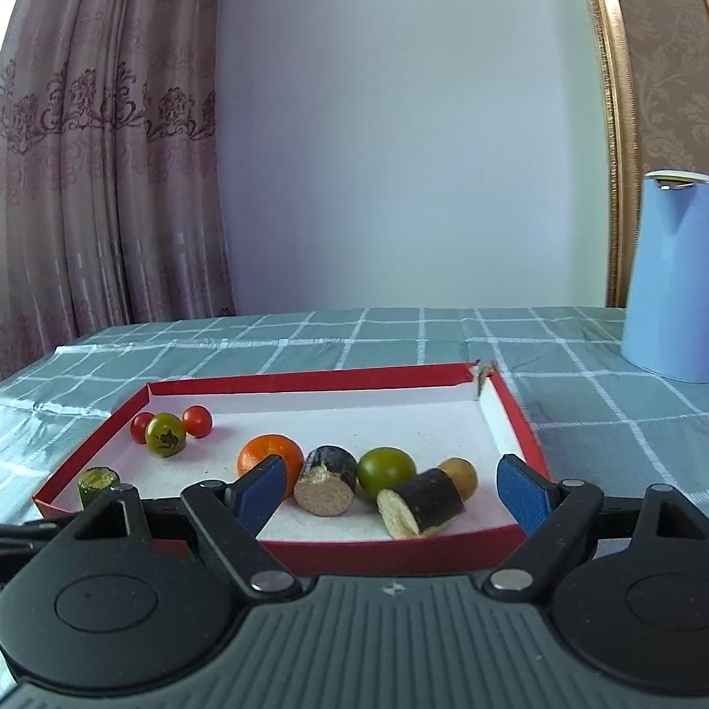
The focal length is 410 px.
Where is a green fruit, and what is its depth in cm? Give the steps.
Pixel: (386, 470)
Edges: (358, 484), (407, 454)
Size in the image = √((407 − 358)² + (484 − 454)²) = 57 px
True size ≈ 3.4 cm
Depth = focal length × true size ÷ size in the image = 410 × 3.4 ÷ 57 = 24.5 cm
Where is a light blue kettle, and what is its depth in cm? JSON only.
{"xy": [681, 278], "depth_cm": 35.0}
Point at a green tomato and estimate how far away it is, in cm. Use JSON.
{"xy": [166, 434], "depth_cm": 27.3}
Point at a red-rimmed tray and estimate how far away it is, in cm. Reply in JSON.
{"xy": [397, 554], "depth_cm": 17.2}
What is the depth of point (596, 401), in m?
0.342
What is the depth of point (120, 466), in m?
0.269
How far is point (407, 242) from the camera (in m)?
1.132
